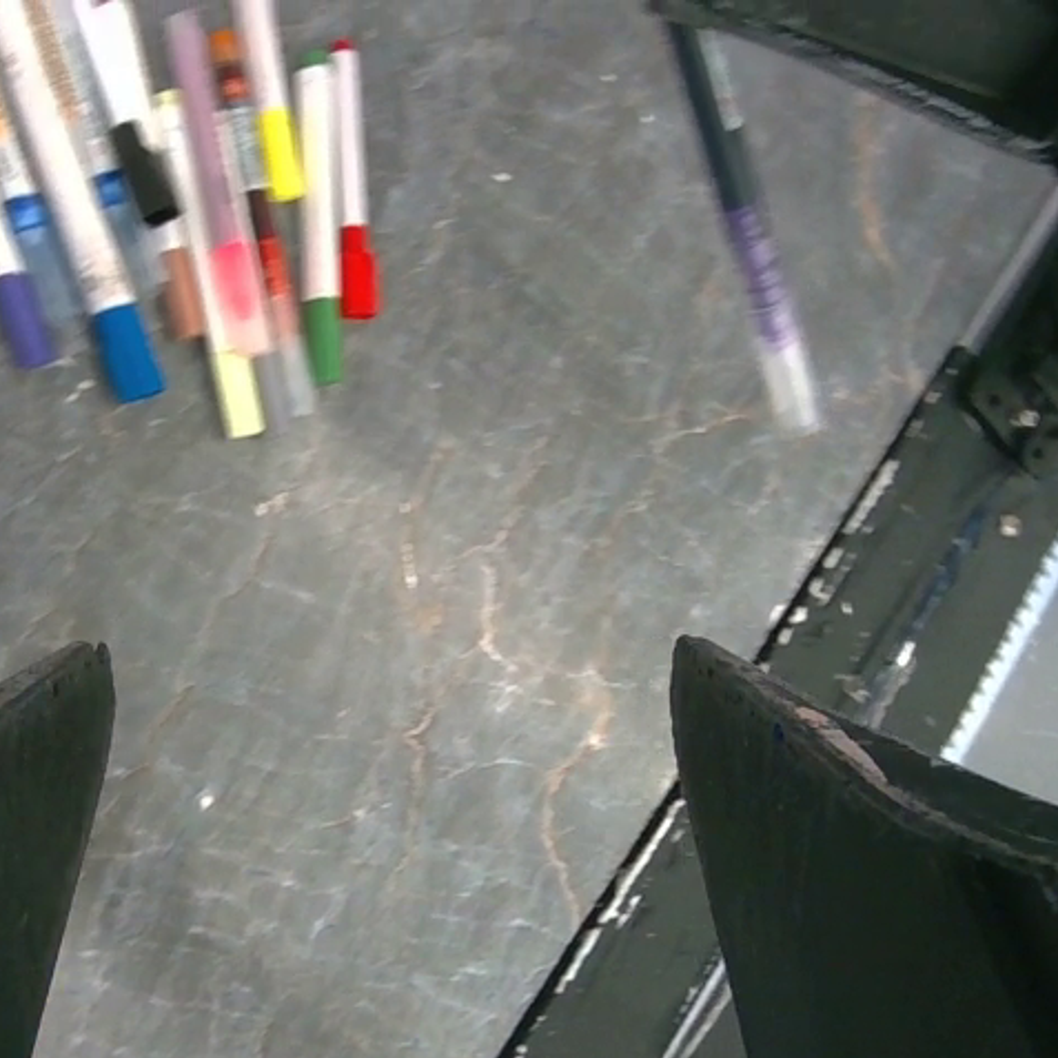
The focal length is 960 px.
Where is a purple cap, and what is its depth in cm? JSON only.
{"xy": [14, 293], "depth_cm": 31.3}
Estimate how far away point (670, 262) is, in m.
0.418
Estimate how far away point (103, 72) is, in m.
0.320
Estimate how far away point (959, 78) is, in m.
0.179
